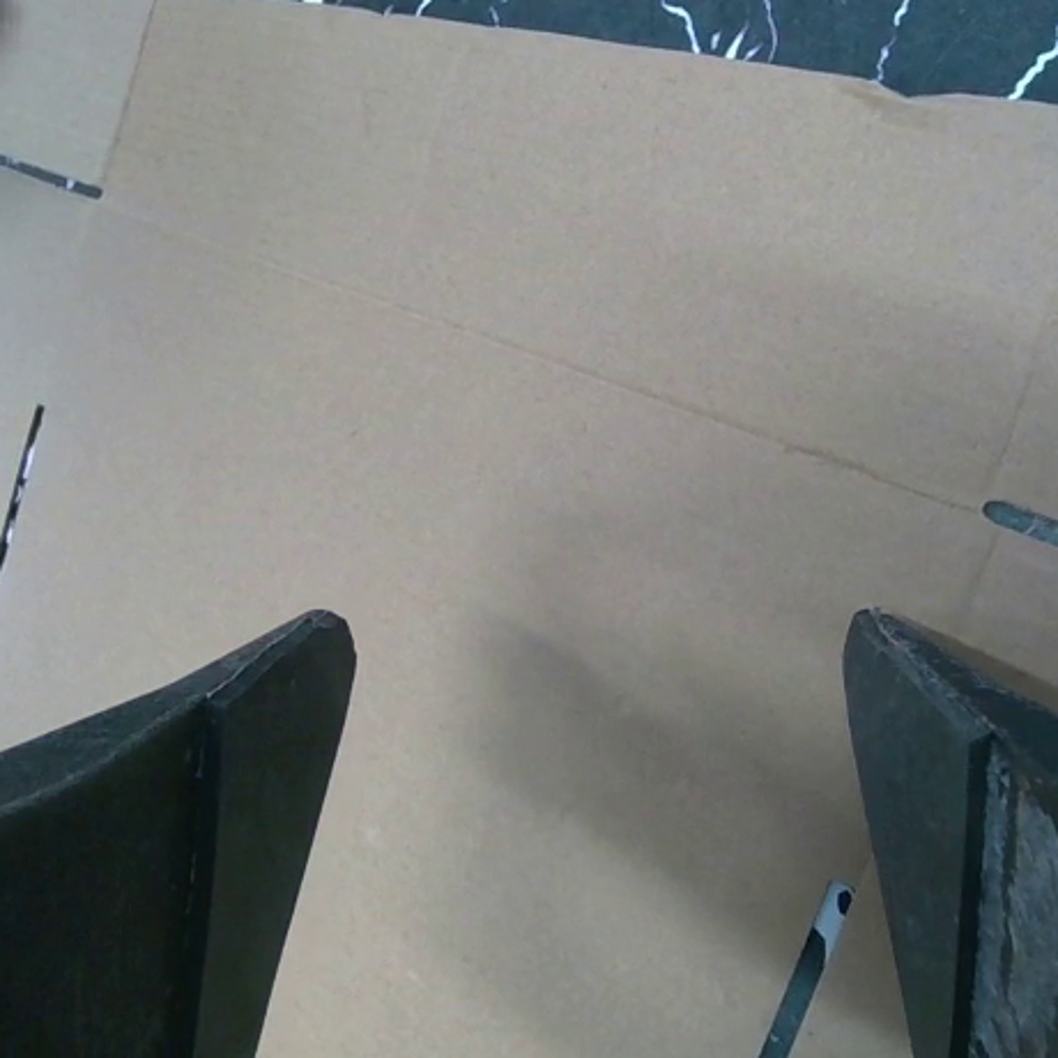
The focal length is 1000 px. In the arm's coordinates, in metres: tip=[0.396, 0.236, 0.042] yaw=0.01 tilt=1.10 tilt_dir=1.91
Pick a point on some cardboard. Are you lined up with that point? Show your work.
Cardboard: pixel (550, 350)
Spot straight below the gripper: (676, 635)
Offset right in the picture ≈ -0.025 m
Offset up in the picture ≈ 0.054 m
Picture right, in the arm's axes = (cos(yaw), sin(yaw)) = (cos(0.01), sin(0.01)) = (1.000, 0.010)
Picture up, in the arm's axes = (-sin(yaw), cos(yaw)) = (-0.010, 1.000)
Move = offset right × picture right + offset up × picture up = -0.025 × (1.000, 0.010) + 0.054 × (-0.010, 1.000) = (-0.026, 0.054) m
New position = tip + move = (0.396, 0.236) + (-0.026, 0.054) = (0.370, 0.290) m
Length of the move = √((-0.026)² + 0.054²) = 0.060 m
Lined up (within 0.02 m)? 0.060 ≥ 0.02, so no
